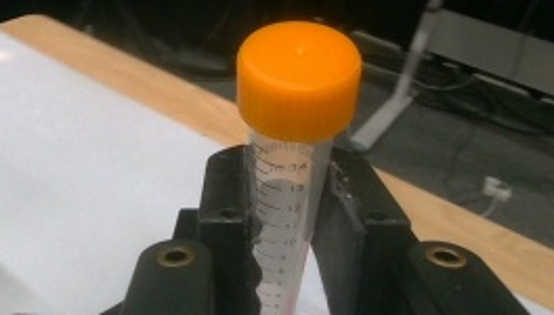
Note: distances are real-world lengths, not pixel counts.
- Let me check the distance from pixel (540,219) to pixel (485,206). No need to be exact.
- approximately 16 cm
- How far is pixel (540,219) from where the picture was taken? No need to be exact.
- approximately 143 cm
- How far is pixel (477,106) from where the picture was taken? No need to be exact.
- approximately 189 cm
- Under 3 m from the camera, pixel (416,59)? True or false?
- true
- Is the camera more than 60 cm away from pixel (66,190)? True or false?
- false
